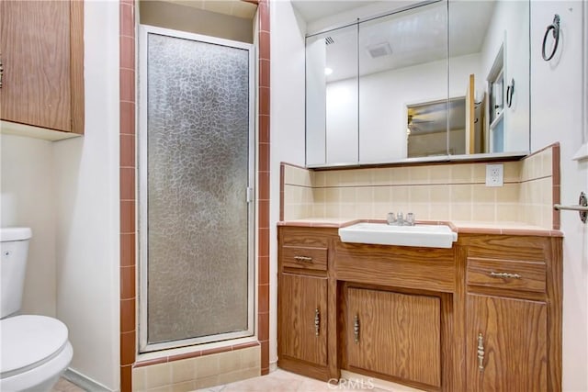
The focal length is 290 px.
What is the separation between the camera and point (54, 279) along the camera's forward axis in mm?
1672

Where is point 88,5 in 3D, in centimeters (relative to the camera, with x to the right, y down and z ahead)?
(-106, -99, 148)

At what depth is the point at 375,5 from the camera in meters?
1.91

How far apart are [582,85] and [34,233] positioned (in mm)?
2598

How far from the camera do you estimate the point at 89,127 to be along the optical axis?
57.4 inches

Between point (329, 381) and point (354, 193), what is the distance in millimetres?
1159

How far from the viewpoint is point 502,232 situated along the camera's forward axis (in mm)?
1228

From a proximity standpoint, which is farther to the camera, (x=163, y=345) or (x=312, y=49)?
(x=312, y=49)

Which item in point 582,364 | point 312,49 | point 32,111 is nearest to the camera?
point 582,364

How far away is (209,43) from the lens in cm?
164

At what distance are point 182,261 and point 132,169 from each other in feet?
1.79

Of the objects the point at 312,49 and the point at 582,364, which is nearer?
the point at 582,364

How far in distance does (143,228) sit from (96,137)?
1.67ft

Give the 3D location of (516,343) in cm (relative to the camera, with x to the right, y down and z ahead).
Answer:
(94, 62, 121)

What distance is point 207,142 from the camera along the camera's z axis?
1.62 metres

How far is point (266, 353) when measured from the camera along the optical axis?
164cm

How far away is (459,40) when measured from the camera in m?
1.73

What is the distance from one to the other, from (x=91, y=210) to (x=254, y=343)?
3.69 feet

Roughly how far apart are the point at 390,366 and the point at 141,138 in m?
1.73

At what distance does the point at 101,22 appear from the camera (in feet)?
4.69

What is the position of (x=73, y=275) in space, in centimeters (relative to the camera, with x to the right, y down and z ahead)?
(-121, 44, 157)

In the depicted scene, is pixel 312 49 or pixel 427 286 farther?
pixel 312 49

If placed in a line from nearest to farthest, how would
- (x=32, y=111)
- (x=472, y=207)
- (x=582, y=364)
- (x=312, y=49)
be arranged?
(x=582, y=364) < (x=32, y=111) < (x=472, y=207) < (x=312, y=49)
